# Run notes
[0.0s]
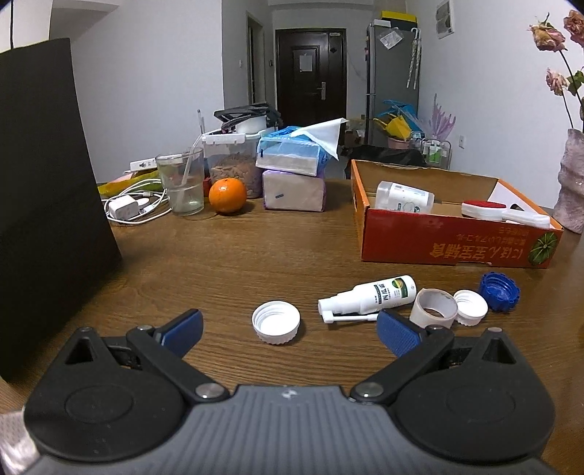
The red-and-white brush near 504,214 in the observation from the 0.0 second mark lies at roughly 12.0 inches from the camera.
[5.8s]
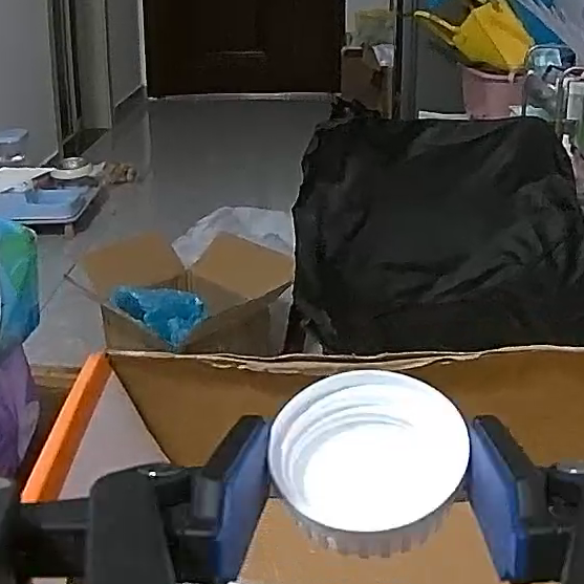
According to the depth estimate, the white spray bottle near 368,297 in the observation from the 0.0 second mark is 9.2 inches from the camera.
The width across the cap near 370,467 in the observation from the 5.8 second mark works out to 1.4 inches.
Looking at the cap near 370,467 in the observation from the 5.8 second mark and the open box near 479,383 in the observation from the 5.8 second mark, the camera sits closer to the cap.
